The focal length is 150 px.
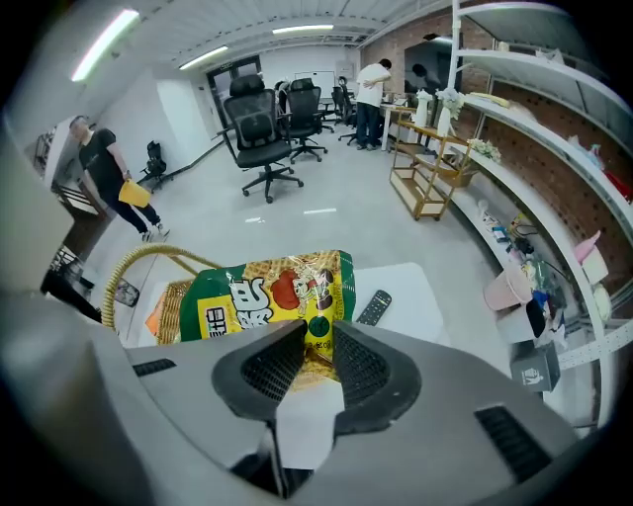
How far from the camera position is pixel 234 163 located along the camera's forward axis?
2.290 metres

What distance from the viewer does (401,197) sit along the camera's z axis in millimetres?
1314

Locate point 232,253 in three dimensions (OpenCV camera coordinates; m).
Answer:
(-0.660, 0.050, 1.050)

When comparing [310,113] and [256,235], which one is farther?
[310,113]

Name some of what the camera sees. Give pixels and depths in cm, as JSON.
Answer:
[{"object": "black remote", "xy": [373, 306], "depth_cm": 34.1}]

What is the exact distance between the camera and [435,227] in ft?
3.473

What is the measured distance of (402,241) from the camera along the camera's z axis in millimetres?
1004

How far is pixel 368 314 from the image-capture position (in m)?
0.329

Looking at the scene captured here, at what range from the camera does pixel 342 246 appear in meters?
1.016

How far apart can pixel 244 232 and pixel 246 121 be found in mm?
1121

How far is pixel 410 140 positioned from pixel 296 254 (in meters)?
2.576

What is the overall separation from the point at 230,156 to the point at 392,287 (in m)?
3.673

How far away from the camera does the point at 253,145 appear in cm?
135.6

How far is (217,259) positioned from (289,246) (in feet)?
1.934

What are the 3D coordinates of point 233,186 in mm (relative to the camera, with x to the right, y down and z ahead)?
(-1115, -793, 1723)

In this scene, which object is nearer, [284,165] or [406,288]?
[406,288]

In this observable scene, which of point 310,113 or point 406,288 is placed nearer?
point 406,288

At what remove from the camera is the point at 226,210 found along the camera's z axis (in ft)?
4.584
